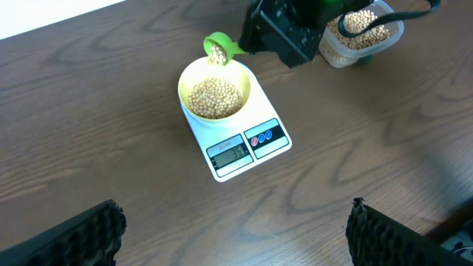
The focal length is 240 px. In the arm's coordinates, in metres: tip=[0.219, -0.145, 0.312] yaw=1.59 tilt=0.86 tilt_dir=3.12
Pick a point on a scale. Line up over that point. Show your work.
Scale: pixel (240, 140)
Going straight down, the gripper lands at: (226, 230)
Gap right in the picture ≈ 0.020 m
Gap up in the picture ≈ 0.146 m
Picture right, in the arm's axes = (cos(yaw), sin(yaw)) = (cos(1.59), sin(1.59)) = (-0.019, 1.000)
Picture up, in the arm's axes = (-sin(yaw), cos(yaw)) = (-1.000, -0.019)
Move = gap right · picture right + gap up · picture up = 0.020 · (-0.019, 1.000) + 0.146 · (-1.000, -0.019) = (-0.146, 0.017) m
Goal = tip + move = (0.219, -0.145) + (-0.146, 0.017) = (0.073, -0.128) m
Length of the move = √((-0.146)² + 0.017²) = 0.147 m
Lined up already (within 0.02 m)? 0.147 ≥ 0.02, so no
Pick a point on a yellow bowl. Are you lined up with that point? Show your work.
Yellow bowl: pixel (201, 70)
Going straight down, the gripper lands at: (226, 230)
Gap right in the picture ≈ -0.051 m
Gap up in the picture ≈ 0.253 m
Picture right, in the arm's axes = (cos(yaw), sin(yaw)) = (cos(1.59), sin(1.59)) = (-0.019, 1.000)
Picture up, in the arm's axes = (-sin(yaw), cos(yaw)) = (-1.000, -0.019)
Move = gap right · picture right + gap up · picture up = -0.051 · (-0.019, 1.000) + 0.253 · (-1.000, -0.019) = (-0.252, -0.056) m
Goal = tip + move = (0.219, -0.145) + (-0.252, -0.056) = (-0.033, -0.201) m
Length of the move = √((-0.252)² + (-0.056)²) = 0.258 m
Lined up (within 0.02 m)? 0.258 ≥ 0.02, so no
